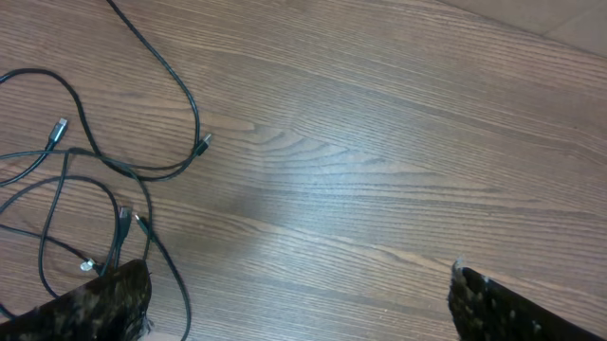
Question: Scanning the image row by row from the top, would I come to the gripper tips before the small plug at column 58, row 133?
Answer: No.

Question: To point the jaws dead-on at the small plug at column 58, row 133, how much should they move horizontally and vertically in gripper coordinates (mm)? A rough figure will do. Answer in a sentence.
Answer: The sideways and vertical offset from the gripper's axis to the small plug at column 58, row 133 is 296 mm to the left and 48 mm down.

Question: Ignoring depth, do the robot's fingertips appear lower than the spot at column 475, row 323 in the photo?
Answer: No.

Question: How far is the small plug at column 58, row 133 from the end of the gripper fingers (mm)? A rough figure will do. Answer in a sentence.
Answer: The fingertips are 408 mm from the small plug at column 58, row 133.

